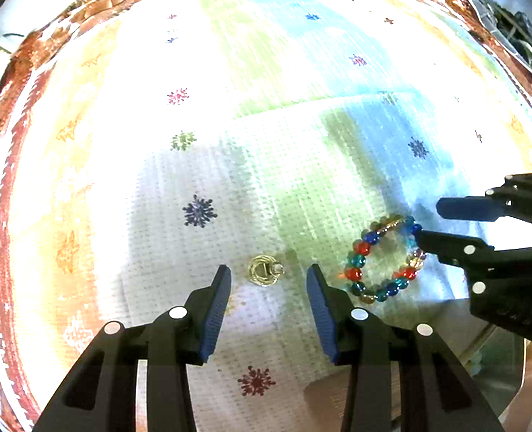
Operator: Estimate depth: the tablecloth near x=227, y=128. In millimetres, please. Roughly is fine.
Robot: 163 mm.
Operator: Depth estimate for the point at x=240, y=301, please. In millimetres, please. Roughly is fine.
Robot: 131 mm.
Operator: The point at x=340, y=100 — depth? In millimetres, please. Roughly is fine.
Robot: 172 mm.
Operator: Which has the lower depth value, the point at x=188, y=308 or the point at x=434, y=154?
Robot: The point at x=188, y=308.
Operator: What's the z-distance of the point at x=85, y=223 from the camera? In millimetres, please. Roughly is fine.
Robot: 141 mm.
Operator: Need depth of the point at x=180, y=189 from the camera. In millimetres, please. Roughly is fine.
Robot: 149 mm.
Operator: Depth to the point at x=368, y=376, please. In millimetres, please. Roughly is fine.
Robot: 48 mm.
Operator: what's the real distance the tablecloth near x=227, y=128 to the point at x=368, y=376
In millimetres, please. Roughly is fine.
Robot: 172 mm.
